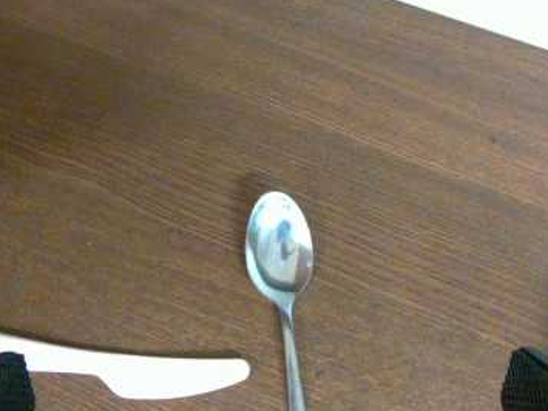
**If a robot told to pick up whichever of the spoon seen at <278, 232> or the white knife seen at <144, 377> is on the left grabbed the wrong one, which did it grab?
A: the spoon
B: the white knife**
A

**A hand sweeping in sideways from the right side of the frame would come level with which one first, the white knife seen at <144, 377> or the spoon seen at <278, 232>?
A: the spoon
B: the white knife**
A

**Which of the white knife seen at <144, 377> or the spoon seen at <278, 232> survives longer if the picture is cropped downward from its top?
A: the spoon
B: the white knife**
B

